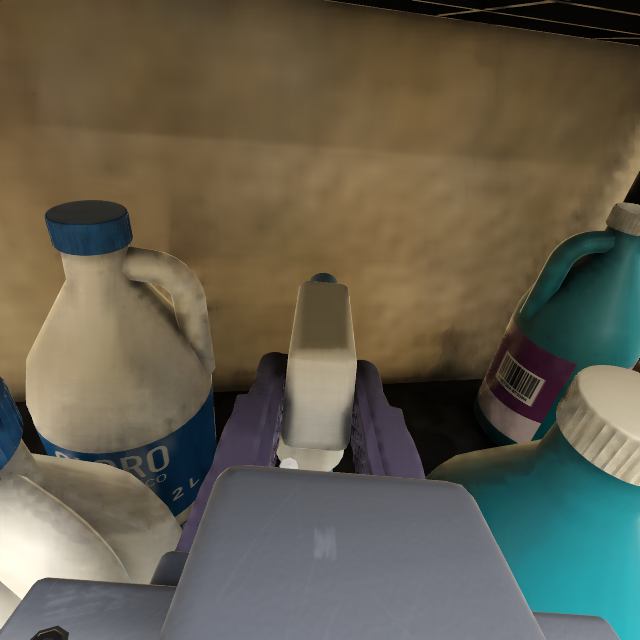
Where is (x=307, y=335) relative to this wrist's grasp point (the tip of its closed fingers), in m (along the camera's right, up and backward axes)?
(-0.004, 0.017, 0.024)

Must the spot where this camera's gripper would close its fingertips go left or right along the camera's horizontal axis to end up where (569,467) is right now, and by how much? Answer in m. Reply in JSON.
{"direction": "right", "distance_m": 0.093}

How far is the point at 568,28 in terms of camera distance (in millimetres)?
344

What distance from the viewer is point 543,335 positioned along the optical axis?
1.307 feet

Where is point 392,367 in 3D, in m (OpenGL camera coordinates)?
(0.106, -0.069, -0.580)

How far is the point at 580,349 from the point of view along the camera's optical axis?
0.379m

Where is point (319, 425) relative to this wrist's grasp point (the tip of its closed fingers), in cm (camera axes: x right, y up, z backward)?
(0.1, -1.2, 3.4)

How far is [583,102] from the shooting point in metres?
0.409

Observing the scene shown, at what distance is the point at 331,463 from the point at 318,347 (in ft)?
0.201

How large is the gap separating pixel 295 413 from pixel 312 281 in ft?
0.241

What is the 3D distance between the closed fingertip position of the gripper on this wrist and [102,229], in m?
0.149

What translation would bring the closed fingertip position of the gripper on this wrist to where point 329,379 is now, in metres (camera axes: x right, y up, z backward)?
(0.004, 0.003, 0.034)

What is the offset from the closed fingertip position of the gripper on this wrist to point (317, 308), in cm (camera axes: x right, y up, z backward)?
(0.0, 2.8, 0.4)

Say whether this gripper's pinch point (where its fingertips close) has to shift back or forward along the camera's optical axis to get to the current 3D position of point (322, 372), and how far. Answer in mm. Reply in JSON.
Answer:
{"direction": "back", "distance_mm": 34}

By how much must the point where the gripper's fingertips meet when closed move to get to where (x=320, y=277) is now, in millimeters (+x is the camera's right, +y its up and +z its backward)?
(1, 44, -30)

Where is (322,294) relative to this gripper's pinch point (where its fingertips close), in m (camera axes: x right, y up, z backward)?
(0.002, 0.034, -0.008)

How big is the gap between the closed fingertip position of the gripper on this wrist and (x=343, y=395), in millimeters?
35

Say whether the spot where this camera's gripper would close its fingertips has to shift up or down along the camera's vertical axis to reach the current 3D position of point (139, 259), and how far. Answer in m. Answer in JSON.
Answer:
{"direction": "up", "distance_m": 0.060}

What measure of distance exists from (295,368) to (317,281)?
70mm

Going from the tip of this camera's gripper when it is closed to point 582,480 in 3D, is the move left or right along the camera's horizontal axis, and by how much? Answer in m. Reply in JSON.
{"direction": "right", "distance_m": 0.095}
